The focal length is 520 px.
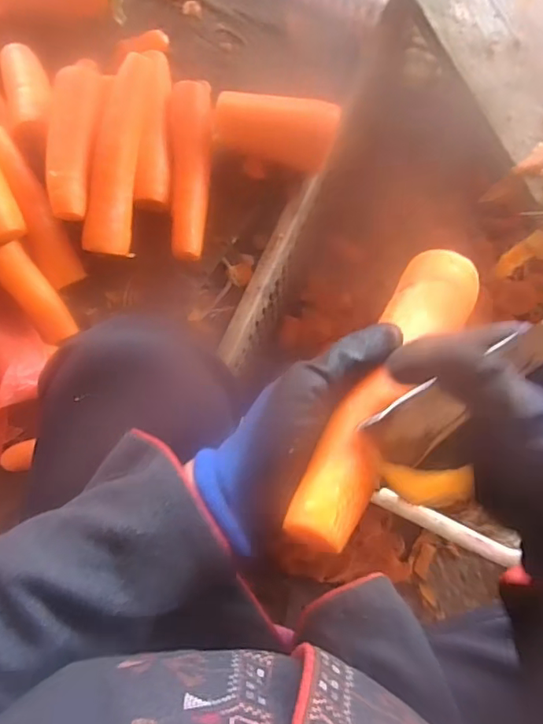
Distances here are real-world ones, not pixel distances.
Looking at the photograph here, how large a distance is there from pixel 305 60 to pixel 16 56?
0.283 metres

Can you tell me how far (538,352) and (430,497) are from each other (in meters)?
0.089

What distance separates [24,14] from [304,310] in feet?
1.535

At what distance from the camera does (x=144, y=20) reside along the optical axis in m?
0.537

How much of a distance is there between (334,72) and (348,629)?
0.503 meters

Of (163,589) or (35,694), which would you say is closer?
(35,694)

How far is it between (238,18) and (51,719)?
1.962 ft

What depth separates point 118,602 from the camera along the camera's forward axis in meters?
0.256

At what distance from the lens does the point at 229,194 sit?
0.522m

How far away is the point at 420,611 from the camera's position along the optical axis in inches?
29.23

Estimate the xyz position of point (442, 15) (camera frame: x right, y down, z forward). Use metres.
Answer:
(0.154, -0.315, 0.519)

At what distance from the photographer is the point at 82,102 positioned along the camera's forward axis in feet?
1.506

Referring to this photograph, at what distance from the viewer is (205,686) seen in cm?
22.0

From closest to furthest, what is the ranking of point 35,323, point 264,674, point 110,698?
point 110,698
point 264,674
point 35,323

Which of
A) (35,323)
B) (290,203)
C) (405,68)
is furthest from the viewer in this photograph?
(405,68)

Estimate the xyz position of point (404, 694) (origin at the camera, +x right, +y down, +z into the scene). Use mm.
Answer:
(89, 226, 347)

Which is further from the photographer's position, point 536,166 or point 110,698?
point 536,166

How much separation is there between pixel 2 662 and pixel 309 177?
0.459m

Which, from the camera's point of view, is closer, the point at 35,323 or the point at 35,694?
the point at 35,694

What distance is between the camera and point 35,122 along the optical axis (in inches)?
19.00

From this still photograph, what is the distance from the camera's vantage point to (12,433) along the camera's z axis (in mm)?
492

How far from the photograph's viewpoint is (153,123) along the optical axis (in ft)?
1.626

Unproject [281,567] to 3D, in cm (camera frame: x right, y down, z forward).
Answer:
(1.2, 29.1, 71.8)
